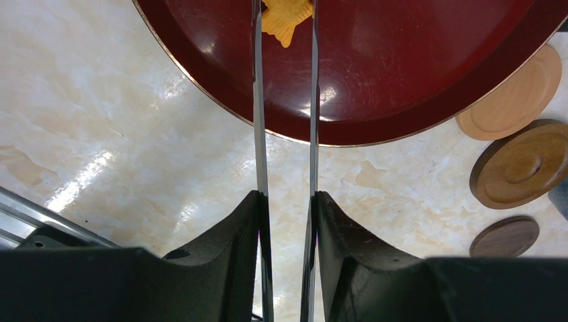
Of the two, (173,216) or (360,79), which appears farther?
(173,216)

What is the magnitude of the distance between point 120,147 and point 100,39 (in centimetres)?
8.4

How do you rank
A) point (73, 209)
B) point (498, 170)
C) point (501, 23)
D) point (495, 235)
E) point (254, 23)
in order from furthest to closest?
point (495, 235), point (498, 170), point (73, 209), point (501, 23), point (254, 23)

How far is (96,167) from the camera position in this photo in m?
0.244

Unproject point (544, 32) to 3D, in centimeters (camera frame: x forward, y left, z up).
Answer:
(20.5, -18.3, 9.2)

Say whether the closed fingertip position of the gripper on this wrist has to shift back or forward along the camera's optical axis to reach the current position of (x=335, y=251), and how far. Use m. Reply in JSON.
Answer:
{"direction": "back", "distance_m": 0.069}

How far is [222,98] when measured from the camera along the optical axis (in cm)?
20.2

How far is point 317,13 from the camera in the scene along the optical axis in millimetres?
189

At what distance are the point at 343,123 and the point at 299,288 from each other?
246mm

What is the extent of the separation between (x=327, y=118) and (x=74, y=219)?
0.831 feet

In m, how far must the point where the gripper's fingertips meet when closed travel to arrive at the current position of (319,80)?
0.114

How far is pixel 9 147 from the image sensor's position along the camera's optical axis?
224 mm

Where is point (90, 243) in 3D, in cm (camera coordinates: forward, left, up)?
(28.6, 19.8, -8.2)

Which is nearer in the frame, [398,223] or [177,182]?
[177,182]

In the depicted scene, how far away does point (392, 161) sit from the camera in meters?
0.285

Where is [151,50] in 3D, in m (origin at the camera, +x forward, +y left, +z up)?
(0.200, 0.096, 0.077)

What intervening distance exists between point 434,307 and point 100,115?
0.252 meters

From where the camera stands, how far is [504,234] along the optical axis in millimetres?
369

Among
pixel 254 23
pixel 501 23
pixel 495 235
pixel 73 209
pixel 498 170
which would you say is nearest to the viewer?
pixel 254 23

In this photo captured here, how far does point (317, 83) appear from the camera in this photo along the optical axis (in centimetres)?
22.2

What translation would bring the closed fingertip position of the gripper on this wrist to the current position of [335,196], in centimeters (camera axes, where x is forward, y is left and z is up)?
(15.1, -4.9, -1.8)

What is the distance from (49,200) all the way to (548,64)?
1.469 ft

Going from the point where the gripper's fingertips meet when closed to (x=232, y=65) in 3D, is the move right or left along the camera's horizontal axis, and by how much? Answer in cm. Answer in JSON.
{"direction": "left", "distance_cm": 4.1}

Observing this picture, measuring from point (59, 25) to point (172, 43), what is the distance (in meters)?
0.076

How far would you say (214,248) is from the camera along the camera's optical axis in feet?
0.252

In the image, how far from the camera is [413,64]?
228 millimetres

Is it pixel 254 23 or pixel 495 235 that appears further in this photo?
pixel 495 235
